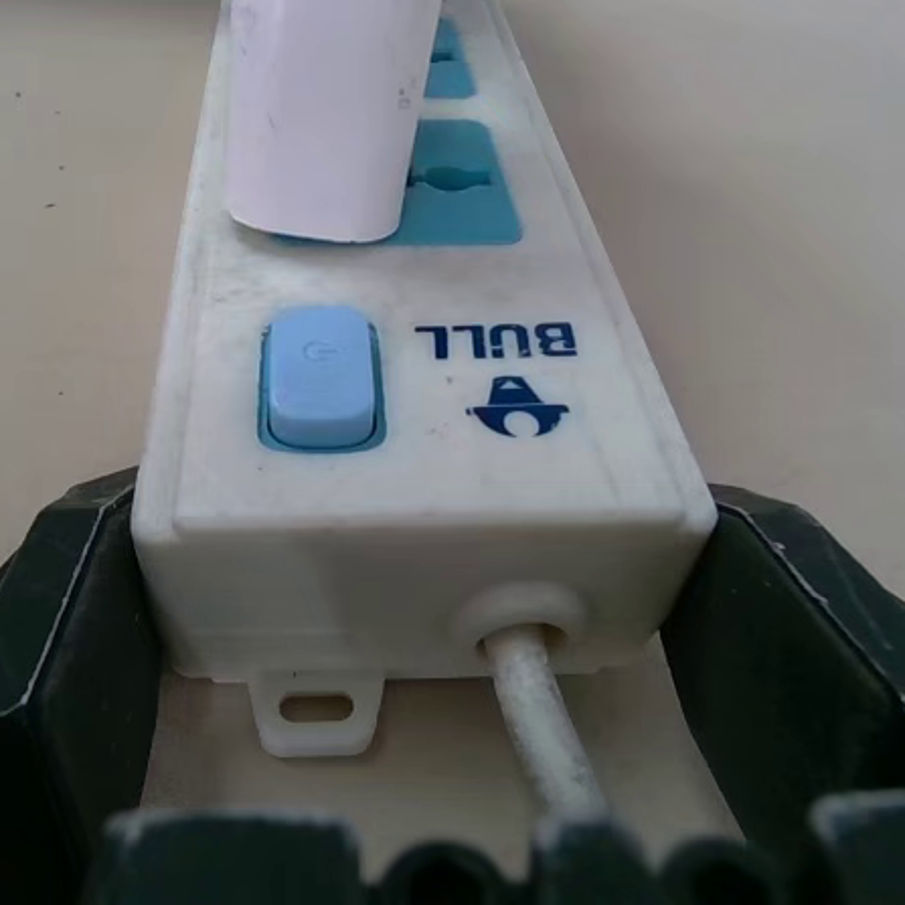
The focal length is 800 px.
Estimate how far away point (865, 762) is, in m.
0.06
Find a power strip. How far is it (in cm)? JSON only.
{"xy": [420, 450], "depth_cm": 7.9}
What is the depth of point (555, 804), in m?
0.07
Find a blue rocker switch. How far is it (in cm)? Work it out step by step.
Position in the image: (320, 389)
Edges: (262, 378), (377, 378)
Apparent span = 377 - 262 = 115 px
True span ≈ 1.2 cm
Depth = focal length × true span / apparent span = 800 × 1.2 / 115 = 8.3 cm
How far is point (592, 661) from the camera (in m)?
0.09
